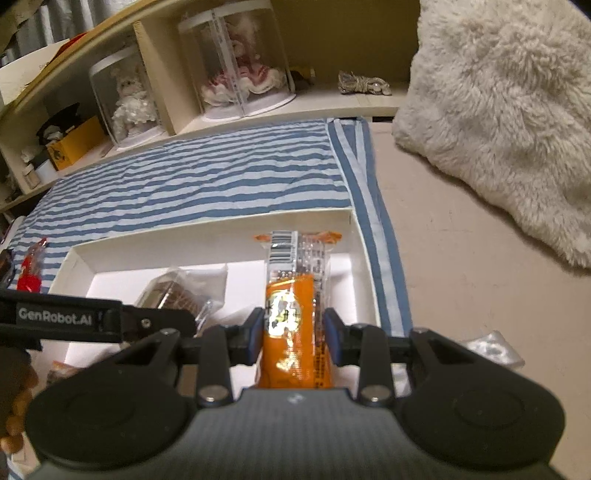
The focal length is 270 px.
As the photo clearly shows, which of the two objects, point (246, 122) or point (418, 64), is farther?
point (246, 122)

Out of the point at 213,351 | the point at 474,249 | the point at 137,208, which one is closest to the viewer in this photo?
the point at 213,351

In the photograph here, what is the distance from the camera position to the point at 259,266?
0.804 feet

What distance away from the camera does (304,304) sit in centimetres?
13.3

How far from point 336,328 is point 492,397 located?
0.218 ft

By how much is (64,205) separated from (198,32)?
423 mm

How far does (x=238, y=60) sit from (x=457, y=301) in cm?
47.7

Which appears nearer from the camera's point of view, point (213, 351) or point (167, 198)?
point (213, 351)

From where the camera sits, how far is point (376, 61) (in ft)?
1.733

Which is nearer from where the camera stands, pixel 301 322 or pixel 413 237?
pixel 301 322

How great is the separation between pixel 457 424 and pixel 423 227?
250mm

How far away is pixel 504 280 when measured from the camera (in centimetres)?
20.8

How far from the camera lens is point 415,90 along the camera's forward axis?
0.287m

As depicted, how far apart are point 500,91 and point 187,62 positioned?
1.777ft

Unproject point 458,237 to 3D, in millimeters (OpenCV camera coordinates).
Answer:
(168, -13, 248)

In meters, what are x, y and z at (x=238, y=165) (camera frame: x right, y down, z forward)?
(-0.074, -0.112, 0.344)

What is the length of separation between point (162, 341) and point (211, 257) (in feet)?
0.570

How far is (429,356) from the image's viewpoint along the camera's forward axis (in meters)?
0.070

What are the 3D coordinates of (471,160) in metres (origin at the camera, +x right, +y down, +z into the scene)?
(0.198, -0.102, 0.250)

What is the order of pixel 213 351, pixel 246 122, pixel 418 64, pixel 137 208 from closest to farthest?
pixel 213 351, pixel 418 64, pixel 137 208, pixel 246 122

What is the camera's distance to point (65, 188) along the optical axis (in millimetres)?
449

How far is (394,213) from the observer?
279 mm

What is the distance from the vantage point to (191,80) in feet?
1.517
